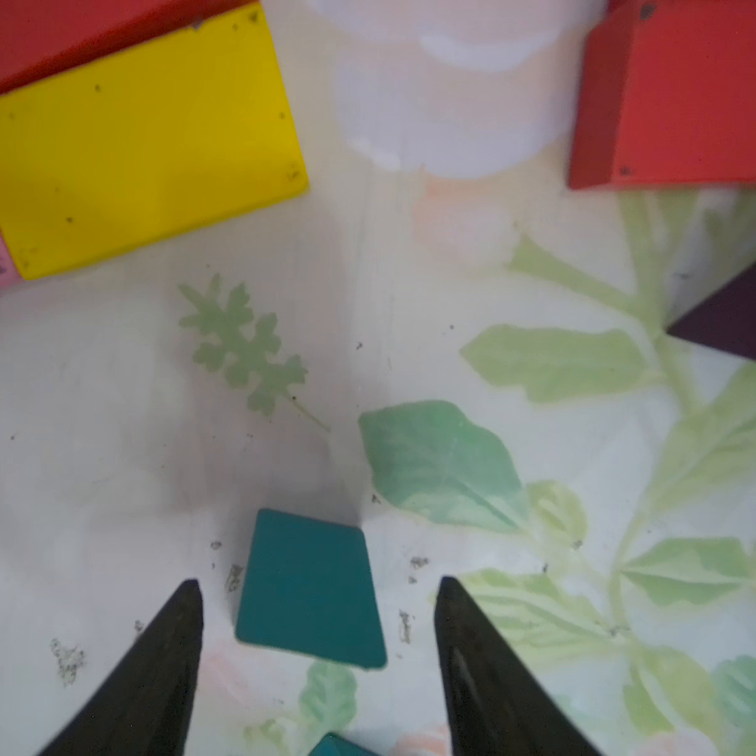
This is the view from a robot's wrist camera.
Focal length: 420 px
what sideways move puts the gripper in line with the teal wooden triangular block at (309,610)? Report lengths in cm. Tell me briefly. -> Just about 0.3 centimetres left.
